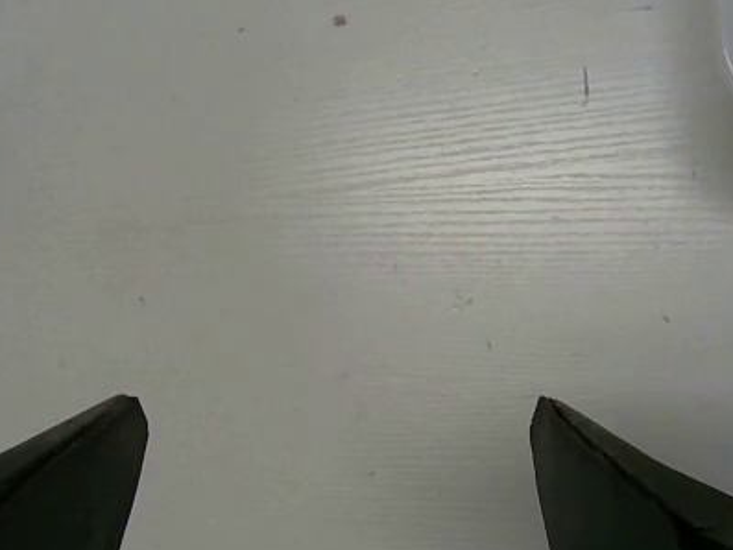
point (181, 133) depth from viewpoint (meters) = 0.41
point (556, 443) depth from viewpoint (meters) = 0.13
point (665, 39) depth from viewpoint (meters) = 0.33
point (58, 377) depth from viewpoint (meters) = 0.44
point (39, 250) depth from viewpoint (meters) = 0.44
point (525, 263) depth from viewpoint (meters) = 0.35
